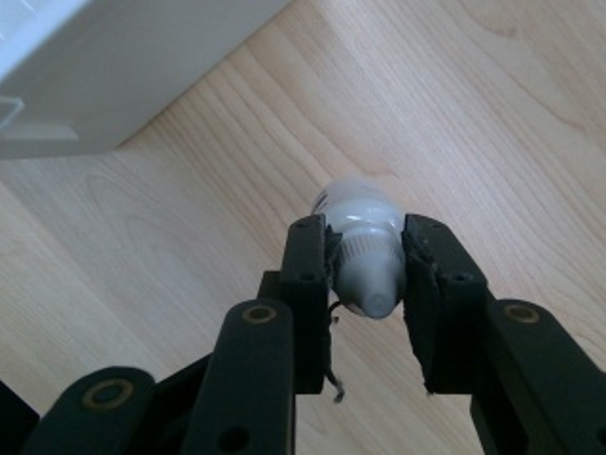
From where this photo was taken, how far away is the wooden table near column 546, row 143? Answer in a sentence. Relative to the camera, the wooden table near column 546, row 143 sits at a depth of 216 mm.
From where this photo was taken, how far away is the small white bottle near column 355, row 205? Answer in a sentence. Relative to the camera, the small white bottle near column 355, row 205 sits at a depth of 114 mm.
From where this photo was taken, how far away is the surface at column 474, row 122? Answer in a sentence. Relative to the camera, the surface at column 474, row 122 sits at a depth of 216 mm.
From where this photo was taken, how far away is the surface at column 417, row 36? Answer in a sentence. Relative to the camera, the surface at column 417, row 36 sits at a depth of 210 mm.
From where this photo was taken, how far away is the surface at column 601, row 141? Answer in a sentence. Relative to the camera, the surface at column 601, row 141 sits at a depth of 214 mm.
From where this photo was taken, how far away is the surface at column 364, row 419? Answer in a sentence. Relative to the camera, the surface at column 364, row 419 sits at a depth of 249 mm.
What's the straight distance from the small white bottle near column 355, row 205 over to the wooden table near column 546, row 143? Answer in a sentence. The distance separating the small white bottle near column 355, row 205 and the wooden table near column 546, row 143 is roughly 161 mm.
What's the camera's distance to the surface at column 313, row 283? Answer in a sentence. From the look of it, the surface at column 313, row 283 is 77 mm from the camera.
